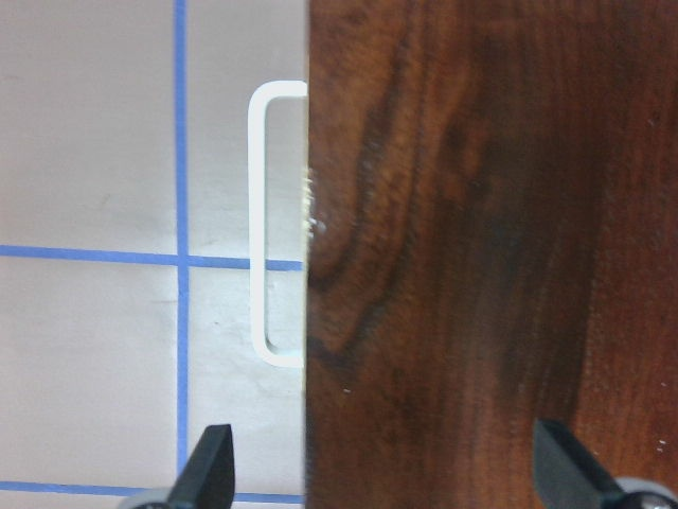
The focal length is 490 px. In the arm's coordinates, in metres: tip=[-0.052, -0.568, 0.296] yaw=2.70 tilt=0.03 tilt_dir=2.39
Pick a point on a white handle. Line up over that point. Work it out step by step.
White handle: at (277, 355)
Spot straight below the gripper: (362, 347)
Error right in the picture ≈ -0.068 m
Error up in the picture ≈ -0.073 m
Picture right, in the arm's axes = (cos(yaw), sin(yaw)) = (cos(2.70), sin(2.70)) = (-0.904, 0.427)
Picture up, in the arm's axes = (-sin(yaw), cos(yaw)) = (-0.427, -0.904)
Move = error right × picture right + error up × picture up = -0.068 × (-0.904, 0.427) + (-0.073) × (-0.427, -0.904) = (0.093, 0.037) m
Goal = tip + move = (-0.052, -0.568) + (0.093, 0.037) = (0.041, -0.531) m
Length of the move = √(0.093² + 0.037²) = 0.100 m
Lined up to begin with (within 0.02 m)? 0.100 ≥ 0.02, so no
